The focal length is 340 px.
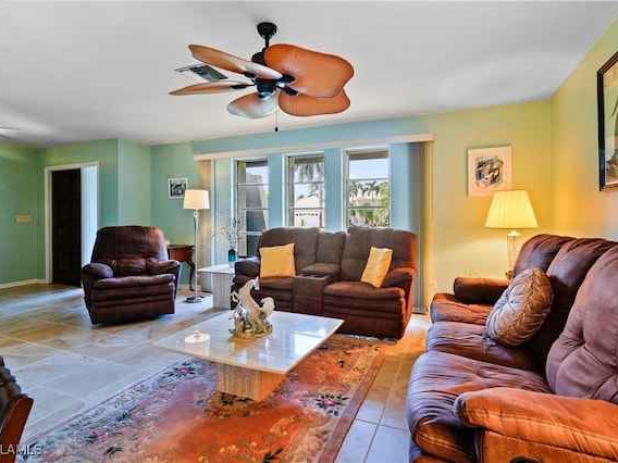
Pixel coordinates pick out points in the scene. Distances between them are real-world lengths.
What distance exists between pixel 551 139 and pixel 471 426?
3.72 metres

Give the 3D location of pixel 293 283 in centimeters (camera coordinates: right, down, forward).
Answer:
(-16, 55, 366)

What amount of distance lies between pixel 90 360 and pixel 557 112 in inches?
191

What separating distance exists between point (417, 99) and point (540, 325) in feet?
8.73

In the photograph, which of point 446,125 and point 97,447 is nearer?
point 97,447

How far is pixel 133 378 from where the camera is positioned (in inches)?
97.4

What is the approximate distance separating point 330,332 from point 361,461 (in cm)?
87

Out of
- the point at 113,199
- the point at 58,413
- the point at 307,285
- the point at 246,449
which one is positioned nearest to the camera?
the point at 246,449

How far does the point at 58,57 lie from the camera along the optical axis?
2731mm

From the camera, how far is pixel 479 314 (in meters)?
2.42

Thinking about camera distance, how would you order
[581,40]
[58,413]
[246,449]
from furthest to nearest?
[581,40], [58,413], [246,449]

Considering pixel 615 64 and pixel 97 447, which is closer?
pixel 97 447

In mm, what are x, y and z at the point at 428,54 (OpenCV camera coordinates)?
(928, -1374, 2652)

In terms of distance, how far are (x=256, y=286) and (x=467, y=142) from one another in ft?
10.1

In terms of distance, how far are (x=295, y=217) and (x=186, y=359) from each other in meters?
2.68

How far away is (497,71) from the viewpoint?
2956 mm

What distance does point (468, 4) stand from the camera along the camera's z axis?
79.8 inches

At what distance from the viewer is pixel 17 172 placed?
19.9ft

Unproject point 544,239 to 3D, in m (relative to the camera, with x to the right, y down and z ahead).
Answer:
(1.66, 0.06, 2.39)

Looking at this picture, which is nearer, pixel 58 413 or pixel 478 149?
pixel 58 413

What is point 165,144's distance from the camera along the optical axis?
586 centimetres

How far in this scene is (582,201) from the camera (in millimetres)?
2782

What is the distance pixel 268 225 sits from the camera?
5.21 m
